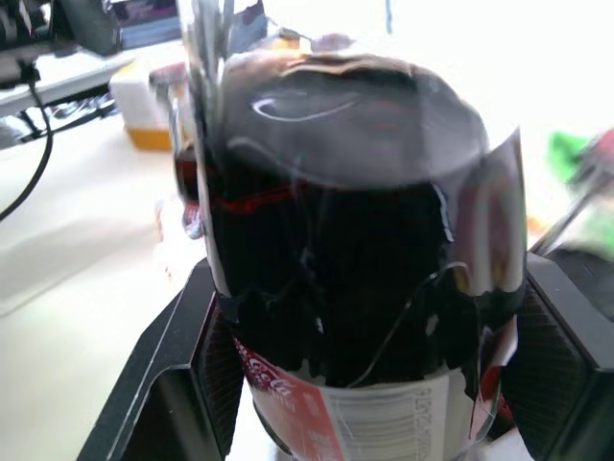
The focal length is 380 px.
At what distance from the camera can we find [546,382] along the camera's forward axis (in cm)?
6.3

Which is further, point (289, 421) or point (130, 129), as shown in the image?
point (130, 129)

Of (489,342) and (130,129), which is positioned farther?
(130,129)

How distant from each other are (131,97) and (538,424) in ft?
1.698

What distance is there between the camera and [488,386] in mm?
64

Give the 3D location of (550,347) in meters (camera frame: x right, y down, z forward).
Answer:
(0.041, 0.019, 0.062)

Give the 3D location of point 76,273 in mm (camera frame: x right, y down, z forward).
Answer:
(-211, 41, 350)

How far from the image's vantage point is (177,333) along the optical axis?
6.2cm

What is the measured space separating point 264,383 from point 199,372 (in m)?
0.011

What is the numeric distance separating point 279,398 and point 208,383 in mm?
12

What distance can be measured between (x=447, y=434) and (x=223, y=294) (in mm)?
44

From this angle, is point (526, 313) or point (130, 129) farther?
point (130, 129)

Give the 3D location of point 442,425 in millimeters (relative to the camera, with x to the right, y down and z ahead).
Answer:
(23, 32, 61)

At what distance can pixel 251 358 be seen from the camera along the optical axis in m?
0.062

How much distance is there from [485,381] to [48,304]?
36.6 centimetres

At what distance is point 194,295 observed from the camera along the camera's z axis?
69 millimetres

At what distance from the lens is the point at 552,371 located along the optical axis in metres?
0.062

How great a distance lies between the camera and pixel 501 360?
6.4 centimetres

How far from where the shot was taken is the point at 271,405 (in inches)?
2.55

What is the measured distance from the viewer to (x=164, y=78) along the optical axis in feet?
0.605
